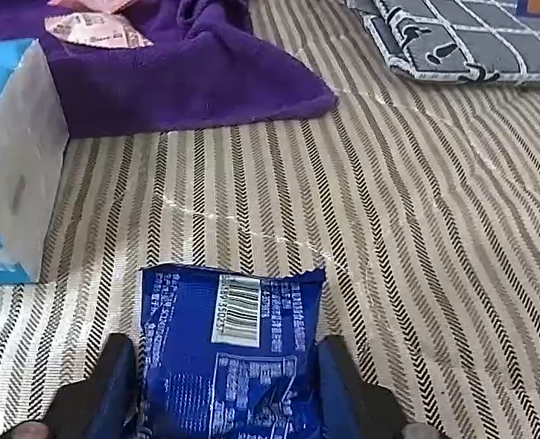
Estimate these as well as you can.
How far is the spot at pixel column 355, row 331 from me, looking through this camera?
Around 13.5 centimeters.

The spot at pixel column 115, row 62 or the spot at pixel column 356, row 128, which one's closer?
The spot at pixel column 115, row 62 is nearer.

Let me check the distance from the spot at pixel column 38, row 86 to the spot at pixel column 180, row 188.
I'd say 6.8 centimeters.

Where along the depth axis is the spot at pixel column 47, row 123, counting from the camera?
Depth: 16.2 centimeters.

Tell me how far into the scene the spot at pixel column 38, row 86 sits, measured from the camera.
15.1 centimeters.

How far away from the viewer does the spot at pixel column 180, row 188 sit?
It's about 17.4 centimeters away.

